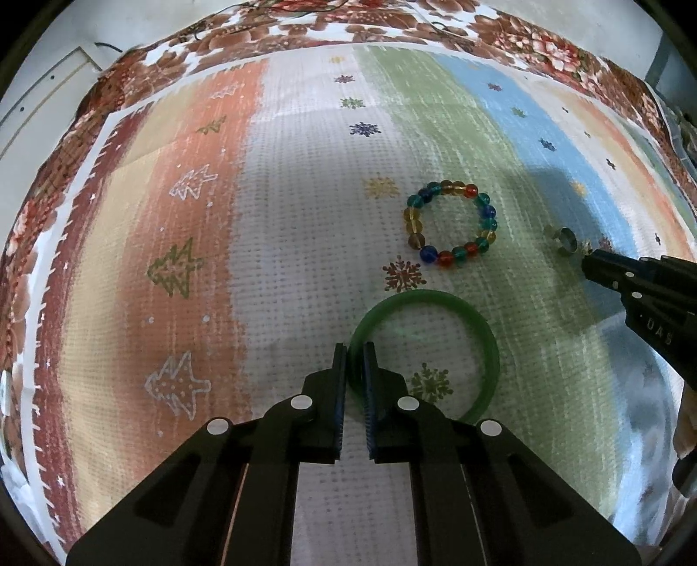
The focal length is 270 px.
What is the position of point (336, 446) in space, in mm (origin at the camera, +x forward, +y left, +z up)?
(61, 5, -42)

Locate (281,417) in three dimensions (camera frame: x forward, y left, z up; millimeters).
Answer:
(65, 20, -36)

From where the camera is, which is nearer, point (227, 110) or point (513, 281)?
point (513, 281)

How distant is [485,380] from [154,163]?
307 millimetres

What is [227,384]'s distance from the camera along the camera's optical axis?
0.11m

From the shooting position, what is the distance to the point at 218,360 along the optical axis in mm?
118

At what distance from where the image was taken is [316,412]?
0.07 m

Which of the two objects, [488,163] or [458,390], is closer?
[458,390]

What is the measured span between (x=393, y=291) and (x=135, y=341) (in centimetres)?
15.5

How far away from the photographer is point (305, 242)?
0.14 m

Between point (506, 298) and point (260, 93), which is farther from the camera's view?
point (260, 93)

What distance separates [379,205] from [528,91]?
1.142ft

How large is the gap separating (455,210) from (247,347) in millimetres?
143

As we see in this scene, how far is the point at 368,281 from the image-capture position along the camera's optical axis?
0.14 m

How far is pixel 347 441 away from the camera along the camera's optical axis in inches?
4.13

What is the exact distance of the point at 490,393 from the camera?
0.11 metres

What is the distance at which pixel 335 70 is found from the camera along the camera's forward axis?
23.1cm
